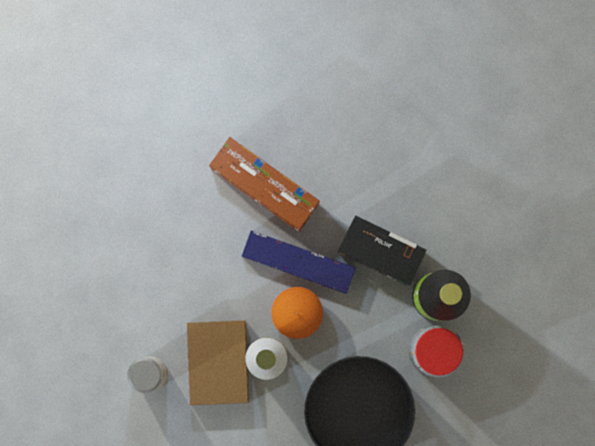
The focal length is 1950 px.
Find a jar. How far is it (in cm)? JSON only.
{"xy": [436, 350], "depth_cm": 293.5}
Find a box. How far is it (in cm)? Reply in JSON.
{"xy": [381, 251], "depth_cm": 301.0}
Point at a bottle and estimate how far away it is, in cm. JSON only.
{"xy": [266, 358], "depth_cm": 287.8}
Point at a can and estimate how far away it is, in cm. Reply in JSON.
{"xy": [147, 374], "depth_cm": 294.3}
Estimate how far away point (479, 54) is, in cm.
310.3
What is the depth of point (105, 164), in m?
3.094
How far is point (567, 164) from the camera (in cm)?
309.3
